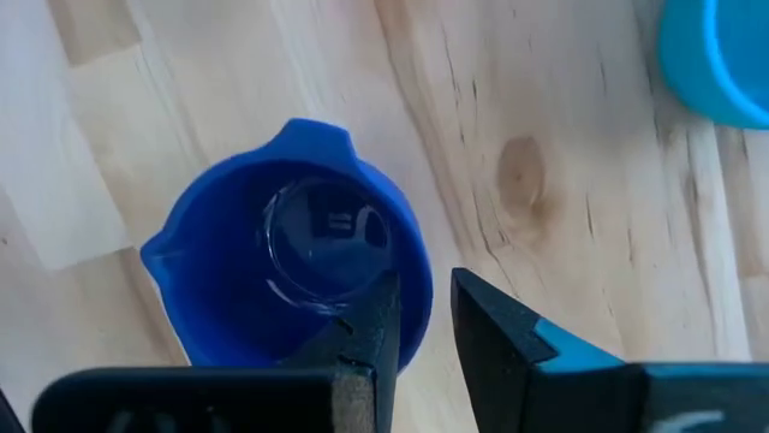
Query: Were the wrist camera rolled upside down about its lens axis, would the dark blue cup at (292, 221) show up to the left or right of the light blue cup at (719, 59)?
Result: right
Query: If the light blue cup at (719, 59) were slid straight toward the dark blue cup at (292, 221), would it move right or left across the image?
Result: left
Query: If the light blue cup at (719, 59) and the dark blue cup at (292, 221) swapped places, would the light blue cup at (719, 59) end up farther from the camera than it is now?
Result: yes
